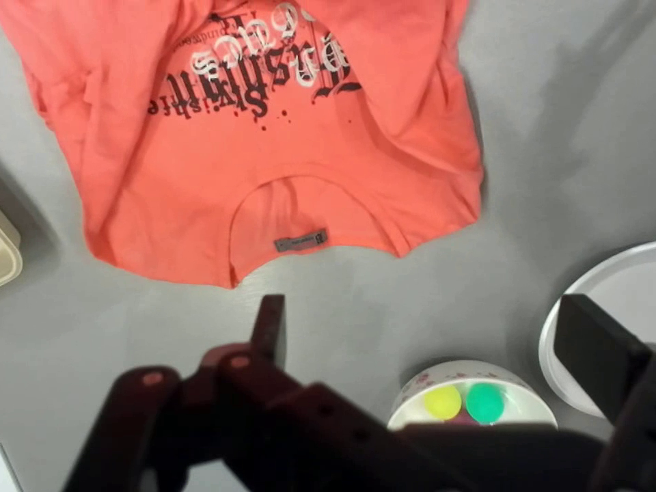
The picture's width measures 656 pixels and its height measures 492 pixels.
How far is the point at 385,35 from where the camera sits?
0.394 m

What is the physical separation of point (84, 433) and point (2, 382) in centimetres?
12.0

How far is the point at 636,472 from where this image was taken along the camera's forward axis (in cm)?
7.5

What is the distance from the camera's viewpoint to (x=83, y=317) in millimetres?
568

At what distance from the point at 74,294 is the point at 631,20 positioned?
59.4cm

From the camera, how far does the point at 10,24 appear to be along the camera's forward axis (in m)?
0.415

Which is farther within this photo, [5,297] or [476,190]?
[5,297]

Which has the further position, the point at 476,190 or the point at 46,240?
the point at 46,240

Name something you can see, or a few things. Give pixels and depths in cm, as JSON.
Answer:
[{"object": "sweatshirt", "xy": [307, 147], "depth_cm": 46.1}]

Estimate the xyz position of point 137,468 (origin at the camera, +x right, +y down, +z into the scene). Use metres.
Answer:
(-0.032, 0.037, 0.083)

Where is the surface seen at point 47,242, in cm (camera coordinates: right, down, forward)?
(-29.7, -0.3, 52.7)

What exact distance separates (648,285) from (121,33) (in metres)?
0.546

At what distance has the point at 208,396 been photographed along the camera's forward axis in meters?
0.112

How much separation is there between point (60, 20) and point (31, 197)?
0.181 metres

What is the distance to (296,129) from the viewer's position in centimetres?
45.4

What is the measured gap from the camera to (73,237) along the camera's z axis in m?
0.522

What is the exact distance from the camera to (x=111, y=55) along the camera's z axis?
42.1cm

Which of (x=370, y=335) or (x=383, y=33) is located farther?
(x=370, y=335)
